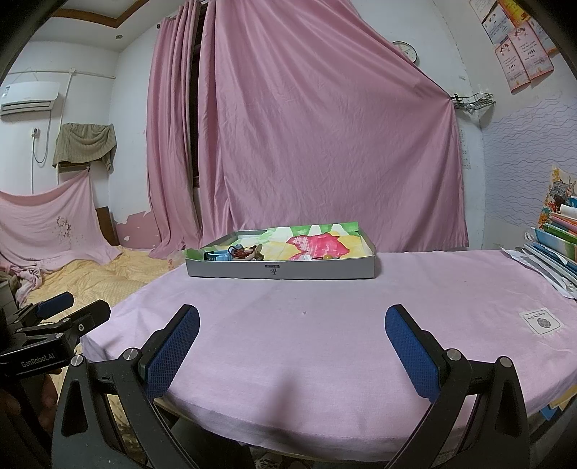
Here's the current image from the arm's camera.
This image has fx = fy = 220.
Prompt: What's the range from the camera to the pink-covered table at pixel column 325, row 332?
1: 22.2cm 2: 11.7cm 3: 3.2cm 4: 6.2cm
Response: 1

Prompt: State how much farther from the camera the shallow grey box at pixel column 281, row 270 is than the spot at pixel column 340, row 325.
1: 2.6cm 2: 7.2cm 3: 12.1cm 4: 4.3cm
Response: 3

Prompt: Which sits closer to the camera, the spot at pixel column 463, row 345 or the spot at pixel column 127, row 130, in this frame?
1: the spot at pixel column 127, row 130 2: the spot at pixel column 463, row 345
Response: 2

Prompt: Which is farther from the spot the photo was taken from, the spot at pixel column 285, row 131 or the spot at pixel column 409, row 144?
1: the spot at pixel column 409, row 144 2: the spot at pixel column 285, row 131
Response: 2

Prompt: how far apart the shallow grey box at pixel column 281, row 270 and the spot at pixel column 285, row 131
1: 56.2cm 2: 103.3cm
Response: 2

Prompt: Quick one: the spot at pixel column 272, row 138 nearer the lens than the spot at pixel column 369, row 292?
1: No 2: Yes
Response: 1

